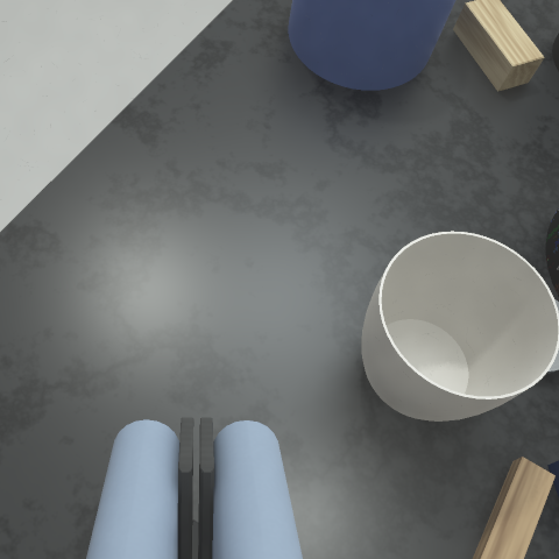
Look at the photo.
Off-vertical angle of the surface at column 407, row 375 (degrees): 1
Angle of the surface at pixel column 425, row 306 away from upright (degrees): 19
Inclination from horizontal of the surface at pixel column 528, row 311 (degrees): 87
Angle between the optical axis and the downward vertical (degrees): 28
